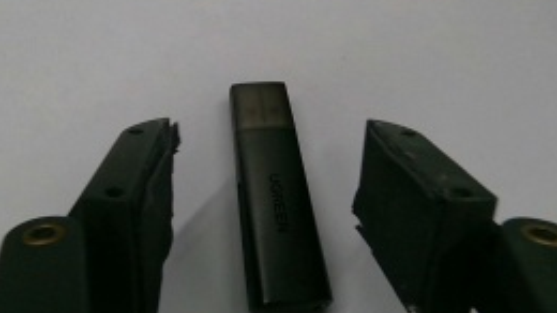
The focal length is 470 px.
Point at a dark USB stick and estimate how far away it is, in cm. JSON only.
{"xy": [283, 251], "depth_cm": 10.5}
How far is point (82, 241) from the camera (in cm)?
6.4
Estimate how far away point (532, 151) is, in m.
0.135
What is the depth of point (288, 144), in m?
0.120
